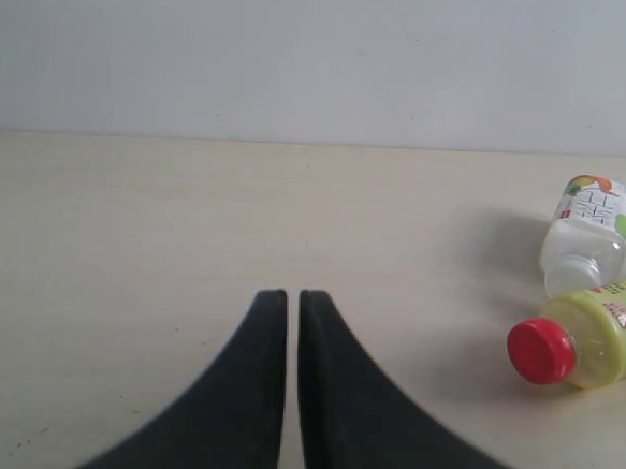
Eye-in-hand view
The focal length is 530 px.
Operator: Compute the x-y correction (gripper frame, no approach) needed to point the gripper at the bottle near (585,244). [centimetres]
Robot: 23.8 centimeters right / 12.5 centimeters down
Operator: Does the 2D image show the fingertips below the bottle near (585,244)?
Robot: Yes
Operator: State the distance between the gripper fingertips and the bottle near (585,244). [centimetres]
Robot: Approximately 39.8 centimeters
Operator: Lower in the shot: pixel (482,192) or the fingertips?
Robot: The fingertips
